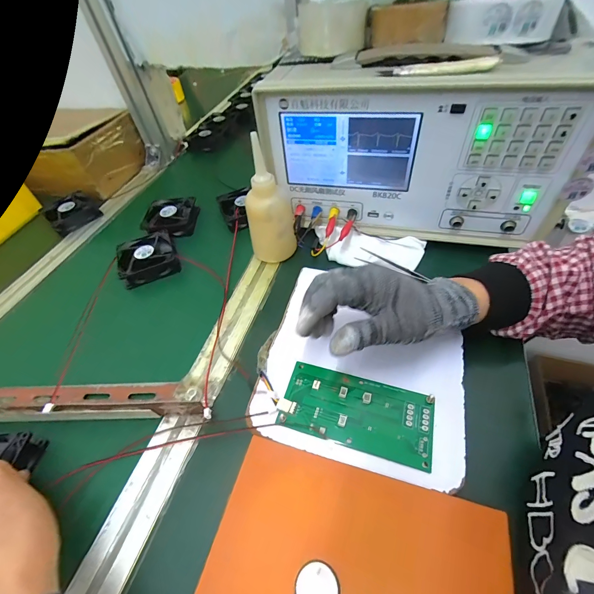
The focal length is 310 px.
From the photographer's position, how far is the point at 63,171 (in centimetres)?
56.5

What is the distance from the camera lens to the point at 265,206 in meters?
0.374

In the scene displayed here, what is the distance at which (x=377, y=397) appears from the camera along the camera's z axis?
290 mm

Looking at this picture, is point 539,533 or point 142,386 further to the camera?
point 142,386

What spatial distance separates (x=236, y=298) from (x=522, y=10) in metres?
0.420

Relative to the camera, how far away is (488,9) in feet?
0.996

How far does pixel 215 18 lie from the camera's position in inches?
20.22

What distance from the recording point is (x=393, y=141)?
346 millimetres

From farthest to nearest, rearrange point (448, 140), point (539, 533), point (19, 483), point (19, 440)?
point (448, 140), point (19, 440), point (19, 483), point (539, 533)

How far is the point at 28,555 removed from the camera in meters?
0.200

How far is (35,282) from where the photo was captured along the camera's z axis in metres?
0.475

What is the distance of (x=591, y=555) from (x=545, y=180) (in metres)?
0.330

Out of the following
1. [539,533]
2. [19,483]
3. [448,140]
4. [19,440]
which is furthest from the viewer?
[448,140]

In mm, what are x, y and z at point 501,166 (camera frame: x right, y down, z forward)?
(219, -140, 331)

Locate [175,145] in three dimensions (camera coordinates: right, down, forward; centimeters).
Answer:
(-27.0, -33.6, 68.5)

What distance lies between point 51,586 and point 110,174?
0.617 metres

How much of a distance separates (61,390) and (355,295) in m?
0.340

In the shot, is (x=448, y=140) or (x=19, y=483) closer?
(x=19, y=483)

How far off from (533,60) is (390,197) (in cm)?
17.8

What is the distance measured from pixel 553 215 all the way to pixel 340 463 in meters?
0.360

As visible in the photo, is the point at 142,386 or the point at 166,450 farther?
the point at 142,386

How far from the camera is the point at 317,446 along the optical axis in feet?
0.883

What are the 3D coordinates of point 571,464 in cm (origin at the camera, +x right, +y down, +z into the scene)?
(17.9, 10.9, 20.1)
